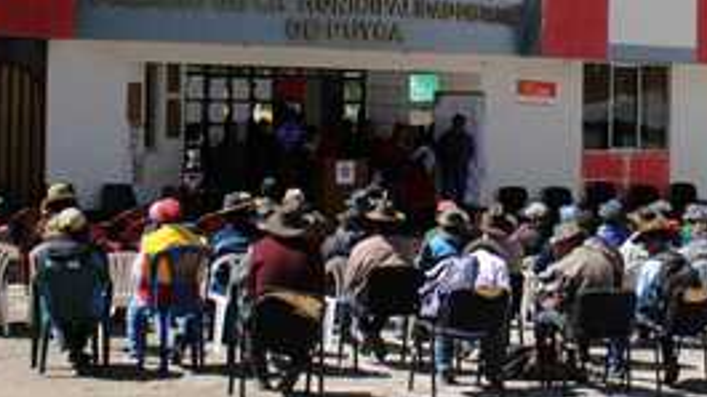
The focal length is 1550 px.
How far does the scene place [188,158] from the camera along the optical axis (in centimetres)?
2608

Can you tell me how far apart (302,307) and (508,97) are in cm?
1550

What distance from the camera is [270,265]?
1245 cm

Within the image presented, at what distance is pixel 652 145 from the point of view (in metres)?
29.0

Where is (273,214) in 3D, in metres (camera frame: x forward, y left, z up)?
(13.51, 0.68, -0.13)

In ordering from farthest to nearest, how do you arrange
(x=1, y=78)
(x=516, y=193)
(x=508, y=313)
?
(x=516, y=193), (x=1, y=78), (x=508, y=313)

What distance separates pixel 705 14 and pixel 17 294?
1540cm

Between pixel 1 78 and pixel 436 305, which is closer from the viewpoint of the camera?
pixel 436 305

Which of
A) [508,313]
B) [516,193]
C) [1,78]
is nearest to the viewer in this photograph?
[508,313]

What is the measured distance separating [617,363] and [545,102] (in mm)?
14084

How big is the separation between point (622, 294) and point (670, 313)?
31.8 inches

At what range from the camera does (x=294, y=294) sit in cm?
1225

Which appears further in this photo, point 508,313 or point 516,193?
point 516,193

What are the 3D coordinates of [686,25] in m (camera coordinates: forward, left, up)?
(28.60, -6.24, 3.24)

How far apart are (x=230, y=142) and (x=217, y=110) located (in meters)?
2.55

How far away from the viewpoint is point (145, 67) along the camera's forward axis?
24.7 metres

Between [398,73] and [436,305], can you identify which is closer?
[436,305]

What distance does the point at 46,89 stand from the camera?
22708 millimetres

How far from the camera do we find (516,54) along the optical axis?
26532mm

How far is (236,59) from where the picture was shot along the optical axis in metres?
24.8

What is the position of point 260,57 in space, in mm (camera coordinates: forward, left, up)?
(25022, 1479, 2259)

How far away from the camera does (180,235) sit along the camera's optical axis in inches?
528

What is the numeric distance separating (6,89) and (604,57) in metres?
10.6
